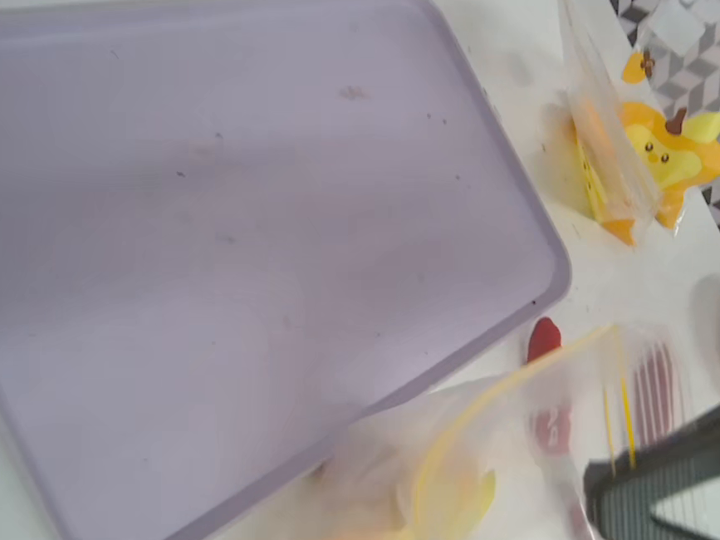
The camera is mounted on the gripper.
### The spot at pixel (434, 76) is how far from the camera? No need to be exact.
about 504 mm

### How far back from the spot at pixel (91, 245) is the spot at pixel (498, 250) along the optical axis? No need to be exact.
about 152 mm

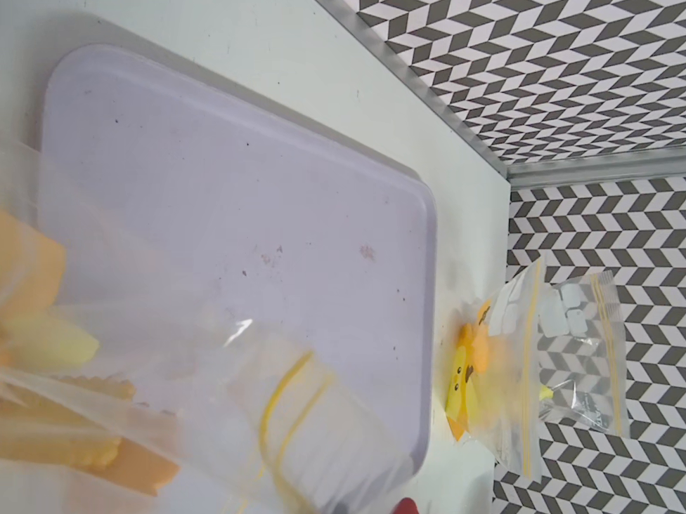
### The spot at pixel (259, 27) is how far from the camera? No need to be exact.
about 336 mm

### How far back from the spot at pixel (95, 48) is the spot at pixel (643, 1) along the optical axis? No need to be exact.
about 185 mm

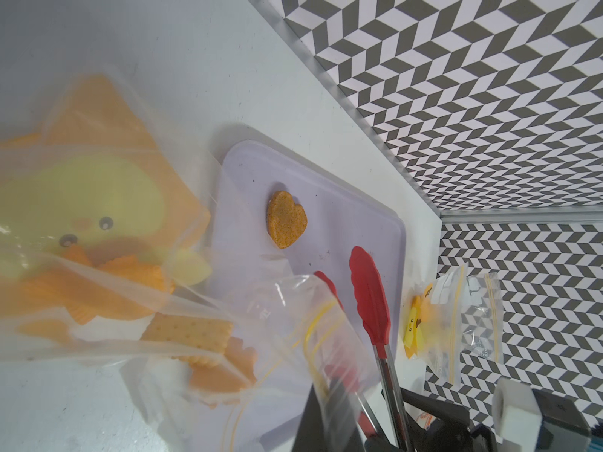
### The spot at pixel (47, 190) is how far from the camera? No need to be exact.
about 148 mm

